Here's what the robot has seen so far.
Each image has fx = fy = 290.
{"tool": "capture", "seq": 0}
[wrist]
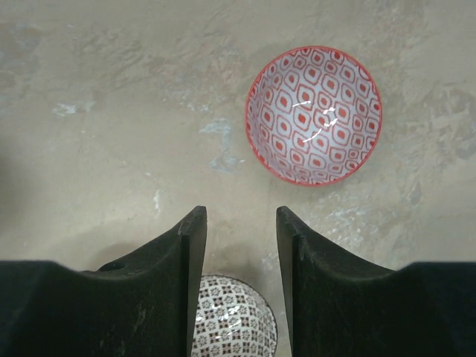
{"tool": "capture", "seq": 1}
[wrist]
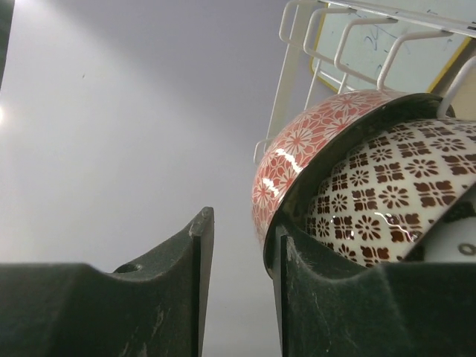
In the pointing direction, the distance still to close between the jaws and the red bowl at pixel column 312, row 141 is 1.1 cm.
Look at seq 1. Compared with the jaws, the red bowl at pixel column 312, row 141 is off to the right.
